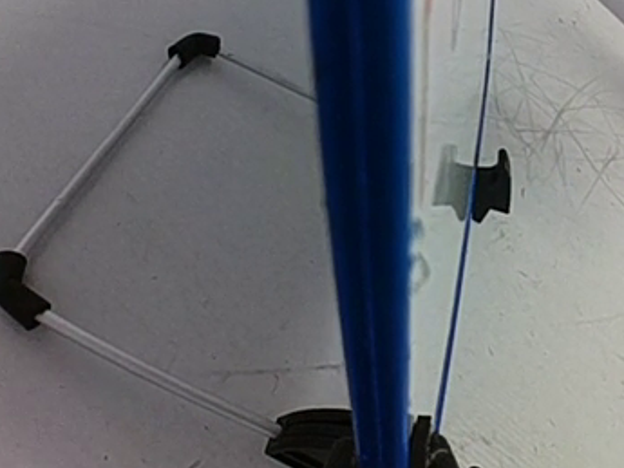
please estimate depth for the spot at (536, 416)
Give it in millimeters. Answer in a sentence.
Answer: The depth of the spot at (536, 416) is 248 millimeters.
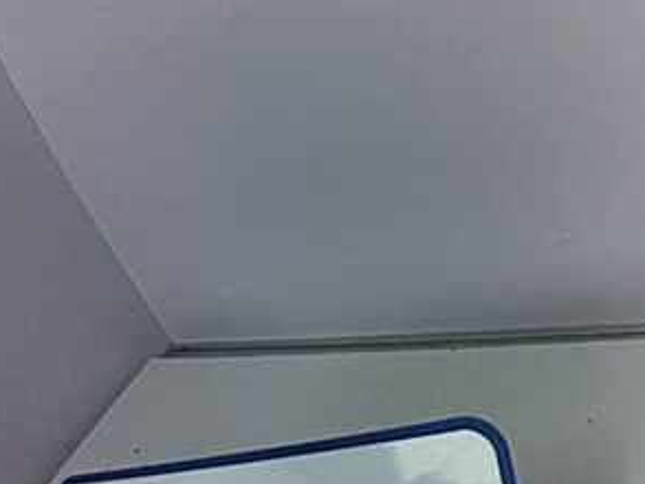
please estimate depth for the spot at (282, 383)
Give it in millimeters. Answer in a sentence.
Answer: The depth of the spot at (282, 383) is 813 millimeters.
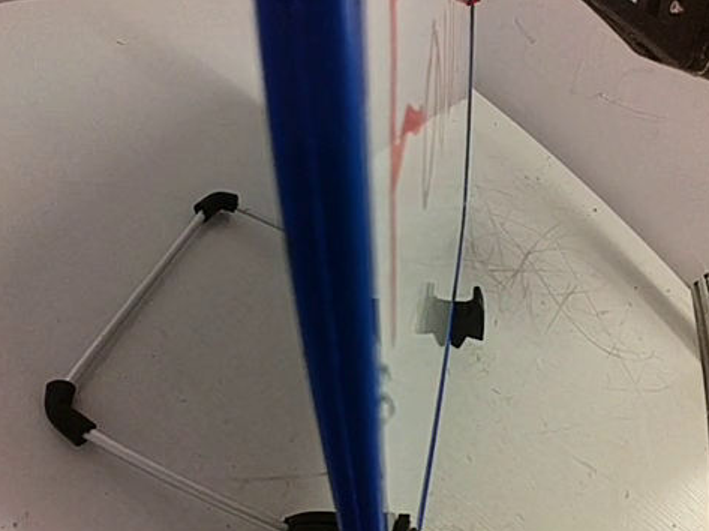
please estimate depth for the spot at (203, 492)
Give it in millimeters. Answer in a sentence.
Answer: The depth of the spot at (203, 492) is 173 millimeters.
